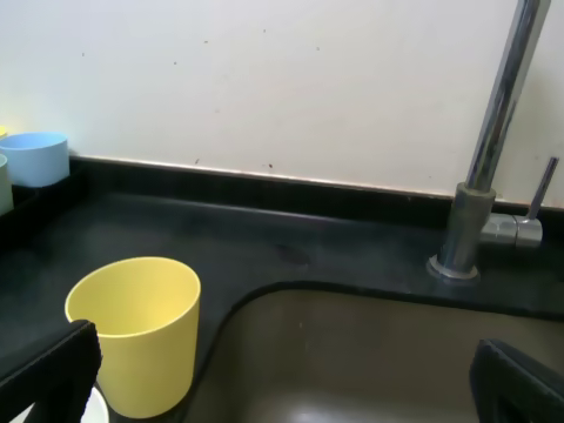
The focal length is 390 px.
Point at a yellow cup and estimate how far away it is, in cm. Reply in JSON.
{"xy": [136, 297], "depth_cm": 26.9}
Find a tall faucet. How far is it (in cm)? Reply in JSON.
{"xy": [512, 229], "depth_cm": 37.7}
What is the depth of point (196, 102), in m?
0.480
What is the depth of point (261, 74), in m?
0.454
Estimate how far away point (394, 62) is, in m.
0.429
